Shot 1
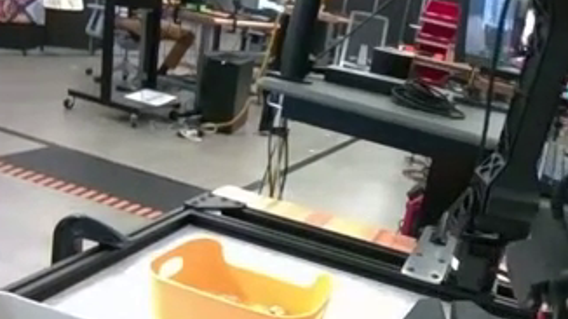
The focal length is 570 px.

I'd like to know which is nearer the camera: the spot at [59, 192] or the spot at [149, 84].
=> spot at [59, 192]
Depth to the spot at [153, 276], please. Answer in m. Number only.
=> 0.49
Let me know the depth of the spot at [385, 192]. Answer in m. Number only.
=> 3.61
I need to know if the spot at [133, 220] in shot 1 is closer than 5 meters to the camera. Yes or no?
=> yes
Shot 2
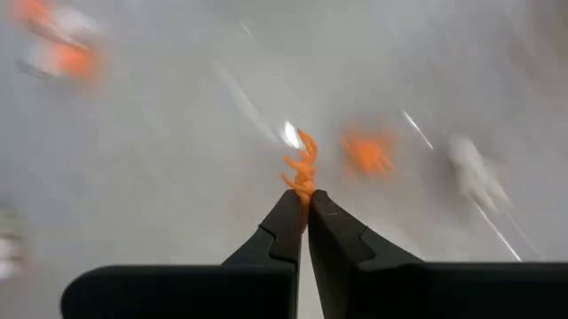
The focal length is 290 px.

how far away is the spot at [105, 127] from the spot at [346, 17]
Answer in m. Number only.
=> 0.16
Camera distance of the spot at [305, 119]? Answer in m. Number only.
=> 0.15
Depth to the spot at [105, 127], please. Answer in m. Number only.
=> 0.18
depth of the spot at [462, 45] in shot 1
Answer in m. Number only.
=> 0.94
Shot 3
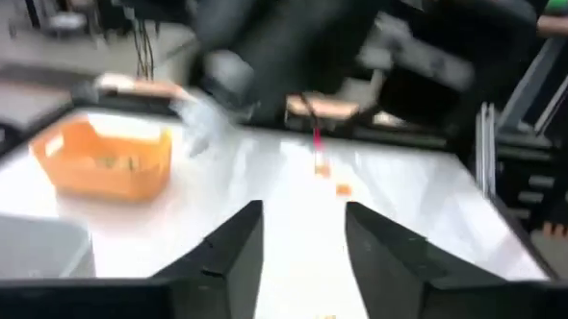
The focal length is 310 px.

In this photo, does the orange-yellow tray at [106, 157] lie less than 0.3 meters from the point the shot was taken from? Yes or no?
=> no
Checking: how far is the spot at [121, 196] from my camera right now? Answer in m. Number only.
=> 0.38
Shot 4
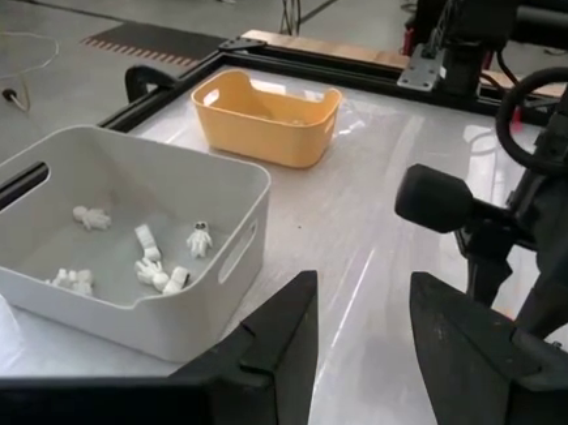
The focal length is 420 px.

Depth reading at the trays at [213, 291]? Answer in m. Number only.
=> 0.27
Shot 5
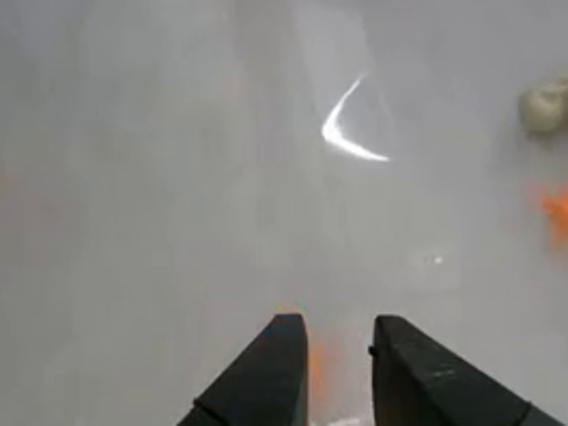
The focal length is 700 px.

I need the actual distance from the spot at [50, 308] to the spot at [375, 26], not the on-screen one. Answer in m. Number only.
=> 0.18
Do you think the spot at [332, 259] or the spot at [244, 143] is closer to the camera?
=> spot at [332, 259]
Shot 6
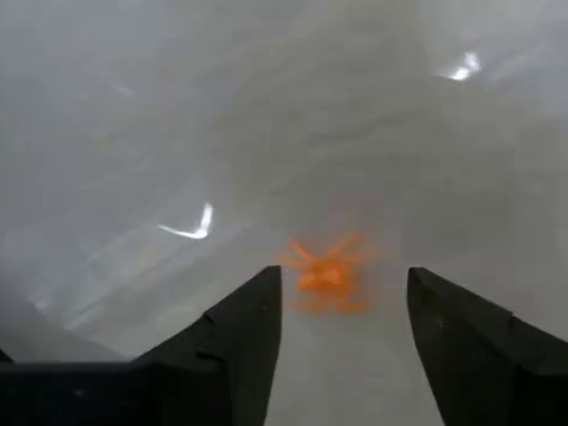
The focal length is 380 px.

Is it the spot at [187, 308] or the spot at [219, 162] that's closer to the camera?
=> spot at [219, 162]
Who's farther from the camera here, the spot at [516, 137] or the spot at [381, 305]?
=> spot at [381, 305]
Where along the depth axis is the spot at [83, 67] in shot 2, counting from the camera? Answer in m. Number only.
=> 0.18
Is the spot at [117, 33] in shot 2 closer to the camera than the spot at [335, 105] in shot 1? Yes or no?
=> yes
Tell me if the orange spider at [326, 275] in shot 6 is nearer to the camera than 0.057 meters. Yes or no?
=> no
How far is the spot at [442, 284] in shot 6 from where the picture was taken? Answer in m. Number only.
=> 0.09
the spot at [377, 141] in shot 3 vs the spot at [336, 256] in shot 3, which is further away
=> spot at [377, 141] in shot 3
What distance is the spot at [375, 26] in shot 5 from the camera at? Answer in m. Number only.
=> 0.30
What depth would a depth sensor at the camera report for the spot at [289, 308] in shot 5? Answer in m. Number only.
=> 0.26
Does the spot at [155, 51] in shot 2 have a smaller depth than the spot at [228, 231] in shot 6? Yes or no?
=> no
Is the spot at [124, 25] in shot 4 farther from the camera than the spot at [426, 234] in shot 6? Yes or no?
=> yes
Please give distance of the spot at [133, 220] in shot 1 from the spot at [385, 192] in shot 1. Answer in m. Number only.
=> 1.57
